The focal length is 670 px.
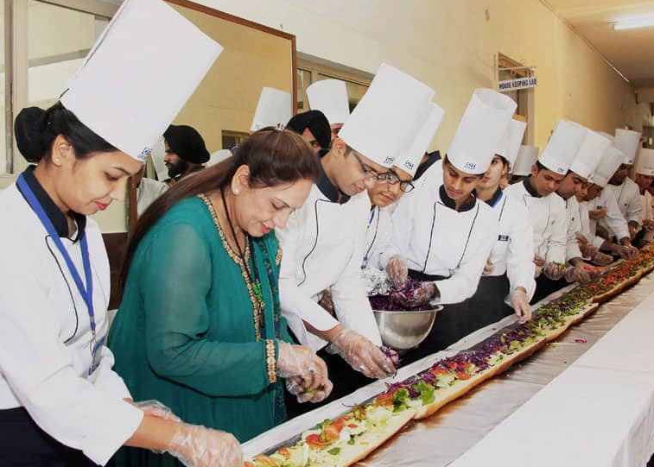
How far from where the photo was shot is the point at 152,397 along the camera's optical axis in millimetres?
1603

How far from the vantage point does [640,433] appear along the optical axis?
1.68 metres

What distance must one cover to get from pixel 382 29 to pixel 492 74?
258 centimetres

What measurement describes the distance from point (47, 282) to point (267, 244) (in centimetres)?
65

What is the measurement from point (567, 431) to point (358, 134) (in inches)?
46.3

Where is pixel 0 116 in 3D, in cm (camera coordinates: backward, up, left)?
(-239, 42, 117)

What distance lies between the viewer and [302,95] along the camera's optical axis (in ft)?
13.3

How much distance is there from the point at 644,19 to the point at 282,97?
750 cm

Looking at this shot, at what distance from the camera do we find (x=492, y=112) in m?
3.05

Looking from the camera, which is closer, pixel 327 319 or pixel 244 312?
pixel 244 312

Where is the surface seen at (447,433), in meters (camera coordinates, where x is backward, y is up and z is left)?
(-1.65, -0.50, -0.30)

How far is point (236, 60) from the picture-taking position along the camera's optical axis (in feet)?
10.8

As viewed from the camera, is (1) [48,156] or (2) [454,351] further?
(2) [454,351]

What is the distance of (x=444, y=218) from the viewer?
3.11 metres

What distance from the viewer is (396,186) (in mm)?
2349

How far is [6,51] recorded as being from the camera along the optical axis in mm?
2423

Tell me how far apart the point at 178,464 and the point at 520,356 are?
131 centimetres

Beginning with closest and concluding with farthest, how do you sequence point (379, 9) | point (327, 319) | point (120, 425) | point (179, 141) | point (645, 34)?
point (120, 425), point (327, 319), point (179, 141), point (379, 9), point (645, 34)

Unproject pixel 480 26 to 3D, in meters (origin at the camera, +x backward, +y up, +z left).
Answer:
(-6.65, 2.05, -1.52)

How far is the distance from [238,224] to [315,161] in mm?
241

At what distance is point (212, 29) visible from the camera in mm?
3118

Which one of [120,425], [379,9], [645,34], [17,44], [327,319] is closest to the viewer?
[120,425]

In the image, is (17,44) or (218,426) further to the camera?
(17,44)
